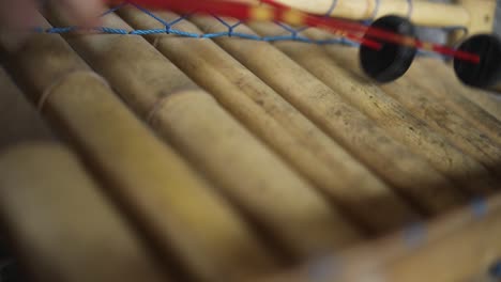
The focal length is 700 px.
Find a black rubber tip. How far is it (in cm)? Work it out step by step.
Location: (389, 51)
Endpoints: (377, 80), (401, 17)
Size in the image = √((401 − 377)² + (80 − 17)²) = 67 px
True size ≈ 5.1 cm
Depth = focal length × true size ÷ size in the image = 700 × 5.1 ÷ 67 = 53.3 cm
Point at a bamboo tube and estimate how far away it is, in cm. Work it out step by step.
Location: (217, 144)
Endpoints: (76, 37), (335, 249)
Size in the image = √((335 − 76)² + (249 − 37)²) = 335 px
True size ≈ 19.4 cm
Depth = focal length × true size ÷ size in the image = 700 × 19.4 ÷ 335 = 40.5 cm
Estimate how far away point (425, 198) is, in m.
0.426
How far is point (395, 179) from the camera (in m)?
0.437
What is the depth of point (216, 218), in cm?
36.2
